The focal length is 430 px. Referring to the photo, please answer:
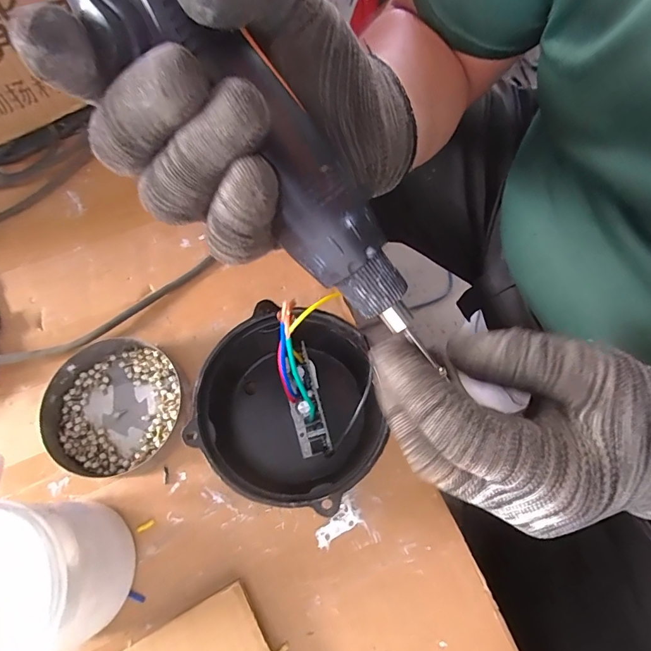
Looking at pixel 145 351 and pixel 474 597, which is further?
pixel 145 351

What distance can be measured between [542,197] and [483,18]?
13.1 cm

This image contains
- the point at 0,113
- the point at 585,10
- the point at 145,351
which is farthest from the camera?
the point at 0,113

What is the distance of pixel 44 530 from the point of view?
243 millimetres

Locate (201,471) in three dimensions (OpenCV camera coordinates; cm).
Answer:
(-9.7, 11.4, 33.8)

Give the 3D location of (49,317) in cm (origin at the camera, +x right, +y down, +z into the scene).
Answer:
(-24.5, -0.7, 38.5)

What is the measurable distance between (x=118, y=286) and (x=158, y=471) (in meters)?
0.173

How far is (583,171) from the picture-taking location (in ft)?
0.905

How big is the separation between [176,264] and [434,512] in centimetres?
30.6

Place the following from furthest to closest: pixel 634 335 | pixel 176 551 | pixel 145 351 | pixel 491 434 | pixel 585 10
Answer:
pixel 145 351
pixel 176 551
pixel 634 335
pixel 585 10
pixel 491 434

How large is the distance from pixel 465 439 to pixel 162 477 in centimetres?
26.2

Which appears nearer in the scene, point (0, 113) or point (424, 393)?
point (424, 393)

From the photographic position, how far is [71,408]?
0.352 metres

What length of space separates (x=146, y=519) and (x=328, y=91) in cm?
32.0

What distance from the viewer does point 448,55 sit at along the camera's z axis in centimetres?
33.4

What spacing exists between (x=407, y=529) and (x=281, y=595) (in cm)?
10.2

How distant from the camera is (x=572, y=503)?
6.28 inches

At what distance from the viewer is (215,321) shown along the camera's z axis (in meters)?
0.382

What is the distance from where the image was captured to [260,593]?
0.308 m

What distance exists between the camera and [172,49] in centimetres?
13.1

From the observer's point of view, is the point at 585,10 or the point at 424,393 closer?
the point at 424,393

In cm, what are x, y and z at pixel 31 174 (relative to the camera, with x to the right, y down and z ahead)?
(-29.5, -15.2, 43.6)

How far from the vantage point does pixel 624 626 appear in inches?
14.90
